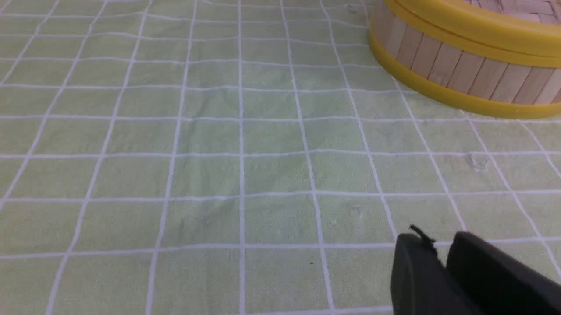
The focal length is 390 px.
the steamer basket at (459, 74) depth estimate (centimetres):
32
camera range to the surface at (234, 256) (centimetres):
23
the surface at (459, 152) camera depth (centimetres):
31
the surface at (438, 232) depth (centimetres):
25
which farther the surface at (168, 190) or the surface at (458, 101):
surface at (458, 101)
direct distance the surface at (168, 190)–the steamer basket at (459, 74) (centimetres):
25
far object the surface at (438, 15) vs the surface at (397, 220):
surface at (438, 15)
